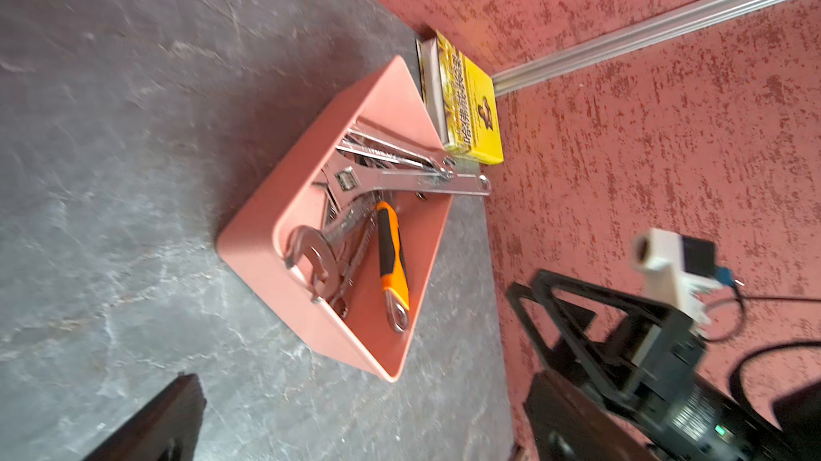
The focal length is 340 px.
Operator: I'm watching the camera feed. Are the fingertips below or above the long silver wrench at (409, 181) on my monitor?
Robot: Below
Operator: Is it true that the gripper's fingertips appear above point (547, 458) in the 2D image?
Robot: Yes
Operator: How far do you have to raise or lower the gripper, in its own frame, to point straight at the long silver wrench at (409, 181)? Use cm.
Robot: 6.4 cm down
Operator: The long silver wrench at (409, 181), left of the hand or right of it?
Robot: Right
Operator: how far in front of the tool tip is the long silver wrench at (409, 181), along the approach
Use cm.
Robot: Around 27.0 cm
